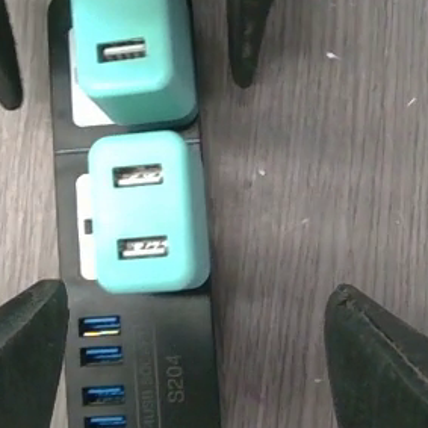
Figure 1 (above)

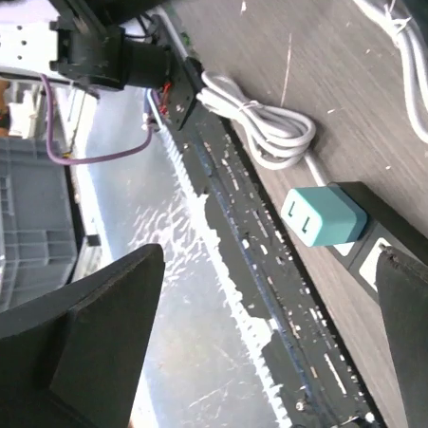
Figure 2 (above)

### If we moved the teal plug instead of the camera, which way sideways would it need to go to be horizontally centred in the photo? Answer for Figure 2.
left

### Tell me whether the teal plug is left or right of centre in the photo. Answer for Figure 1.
left

